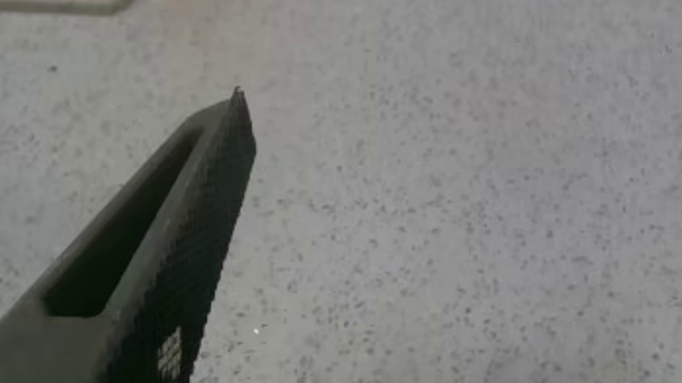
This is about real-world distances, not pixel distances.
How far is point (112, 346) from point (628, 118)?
379 mm

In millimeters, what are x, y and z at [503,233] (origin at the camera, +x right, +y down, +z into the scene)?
(88, 23, 336)

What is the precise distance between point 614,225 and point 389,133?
0.145m

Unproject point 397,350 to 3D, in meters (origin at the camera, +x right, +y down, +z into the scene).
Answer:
(0.027, 0.074, 0.300)

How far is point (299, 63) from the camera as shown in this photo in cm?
45.2

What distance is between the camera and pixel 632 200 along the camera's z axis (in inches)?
13.45

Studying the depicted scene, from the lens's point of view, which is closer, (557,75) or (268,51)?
(557,75)

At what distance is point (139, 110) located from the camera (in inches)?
17.07

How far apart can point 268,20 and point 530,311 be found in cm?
30.4

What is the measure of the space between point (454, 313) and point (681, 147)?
184 millimetres

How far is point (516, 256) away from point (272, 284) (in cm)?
12.6

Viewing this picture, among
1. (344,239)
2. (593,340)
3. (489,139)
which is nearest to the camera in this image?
(593,340)

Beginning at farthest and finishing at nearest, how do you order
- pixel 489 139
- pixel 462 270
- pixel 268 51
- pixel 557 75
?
1. pixel 268 51
2. pixel 557 75
3. pixel 489 139
4. pixel 462 270

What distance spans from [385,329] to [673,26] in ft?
1.084

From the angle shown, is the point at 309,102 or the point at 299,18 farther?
the point at 299,18

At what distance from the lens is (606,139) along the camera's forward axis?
1.231 ft

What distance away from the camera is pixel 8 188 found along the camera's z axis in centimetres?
39.7

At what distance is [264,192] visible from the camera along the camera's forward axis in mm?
373

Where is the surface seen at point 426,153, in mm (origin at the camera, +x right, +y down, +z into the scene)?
(53, -23, 382)

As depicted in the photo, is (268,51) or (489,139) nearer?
(489,139)

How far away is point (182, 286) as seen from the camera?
0.312 feet

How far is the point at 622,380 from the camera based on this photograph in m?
0.276

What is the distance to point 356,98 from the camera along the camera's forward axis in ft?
1.385
